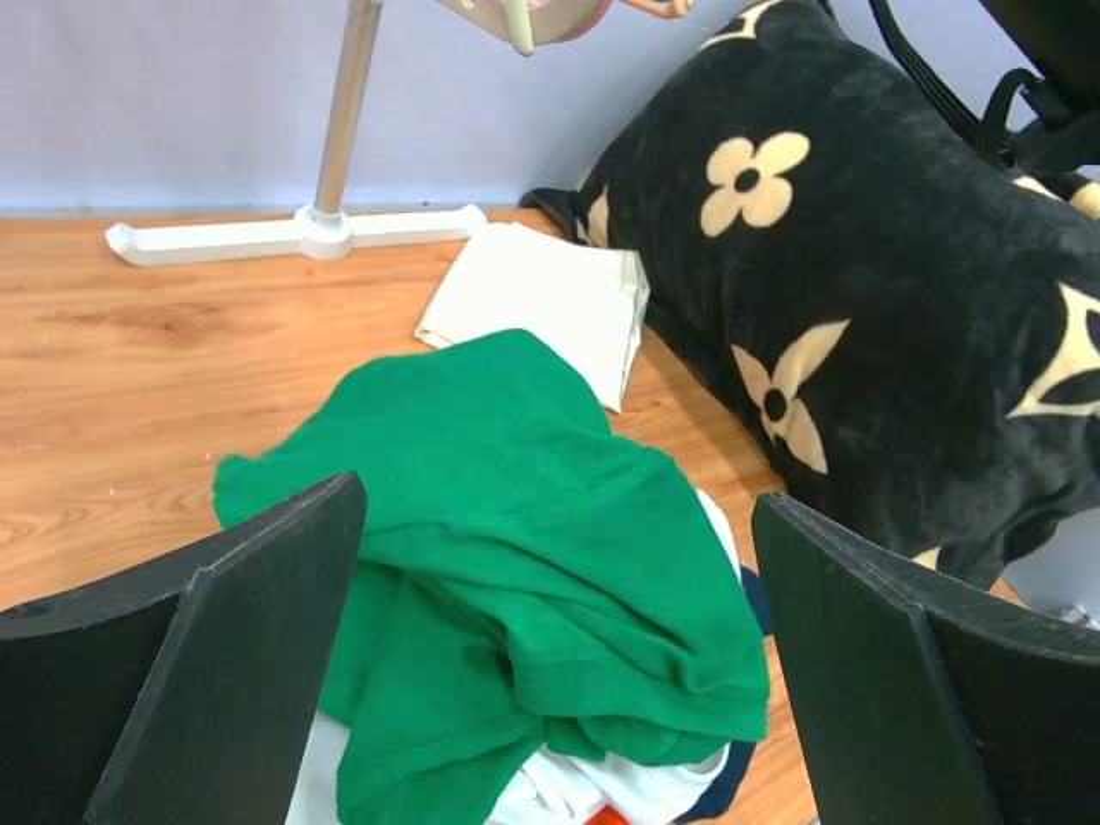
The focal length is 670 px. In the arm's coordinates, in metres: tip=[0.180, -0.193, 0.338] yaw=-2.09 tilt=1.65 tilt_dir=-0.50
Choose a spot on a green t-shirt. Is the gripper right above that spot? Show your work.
Green t-shirt: at (547, 597)
Spot straight below the gripper: (436, 721)
Offset right in the image ≈ 0.025 m
Offset up in the image ≈ 0.026 m
Image right, in the arm's axes = (cos(yaw), sin(yaw)) = (cos(-2.09), sin(-2.09)) = (-0.496, -0.868)
Image up, in the arm's axes = (-sin(yaw), cos(yaw)) = (0.868, -0.496)
Move = offset right × image right + offset up × image up = 0.025 × (-0.496, -0.868) + 0.026 × (0.868, -0.496) = (0.010, -0.035) m
New position = tip + move = (0.180, -0.193) + (0.010, -0.035) = (0.190, -0.228) m
Distance to move = √(0.010² + (-0.035)²) = 0.036 m
Lined up (within 0.02 m)? 0.036 ≥ 0.02, so no
